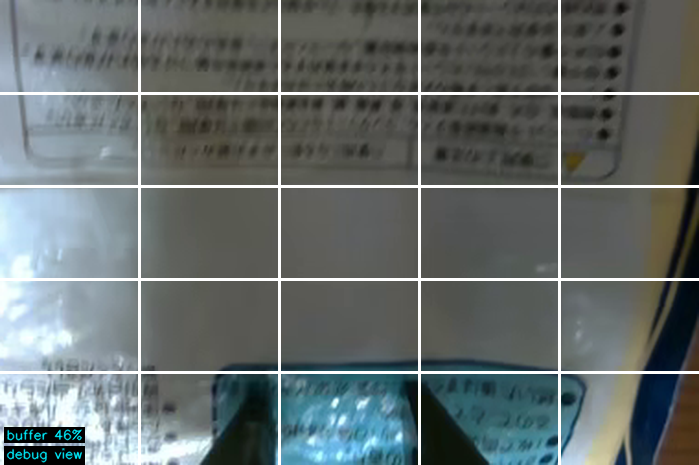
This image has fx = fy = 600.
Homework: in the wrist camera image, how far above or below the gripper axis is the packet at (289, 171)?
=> up 3.5 cm
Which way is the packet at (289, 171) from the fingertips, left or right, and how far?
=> left 0.6 cm
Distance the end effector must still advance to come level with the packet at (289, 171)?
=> ~3.0 cm
